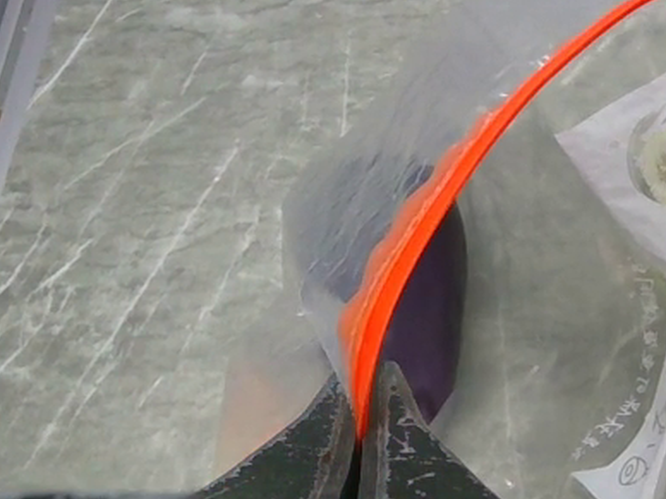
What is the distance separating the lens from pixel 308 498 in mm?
79

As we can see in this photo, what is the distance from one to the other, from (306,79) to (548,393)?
0.726 ft

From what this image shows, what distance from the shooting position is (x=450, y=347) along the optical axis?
1.043 feet

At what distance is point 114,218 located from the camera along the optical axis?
0.419m

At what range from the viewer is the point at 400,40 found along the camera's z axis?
0.432 m

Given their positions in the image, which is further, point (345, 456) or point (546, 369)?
point (546, 369)

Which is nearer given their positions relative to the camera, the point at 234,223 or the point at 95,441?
the point at 95,441

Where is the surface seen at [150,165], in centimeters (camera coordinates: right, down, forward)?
(-10.0, -4.6, 42.7)

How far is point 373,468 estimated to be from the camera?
8.9 centimetres

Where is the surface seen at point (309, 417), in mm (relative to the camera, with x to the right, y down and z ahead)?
(-3, 24, 107)

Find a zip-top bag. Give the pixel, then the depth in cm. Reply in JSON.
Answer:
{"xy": [572, 266], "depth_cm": 36.6}

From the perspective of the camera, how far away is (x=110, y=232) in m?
0.416

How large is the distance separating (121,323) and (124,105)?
0.132m

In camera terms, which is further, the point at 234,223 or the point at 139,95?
the point at 139,95

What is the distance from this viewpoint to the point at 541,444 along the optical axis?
337mm

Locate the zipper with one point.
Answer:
(435, 198)

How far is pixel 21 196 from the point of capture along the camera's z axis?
0.433m

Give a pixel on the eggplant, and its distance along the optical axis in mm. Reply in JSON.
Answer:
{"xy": [429, 319], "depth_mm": 304}

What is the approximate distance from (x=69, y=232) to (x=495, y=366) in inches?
9.47

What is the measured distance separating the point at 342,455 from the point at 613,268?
0.304 m
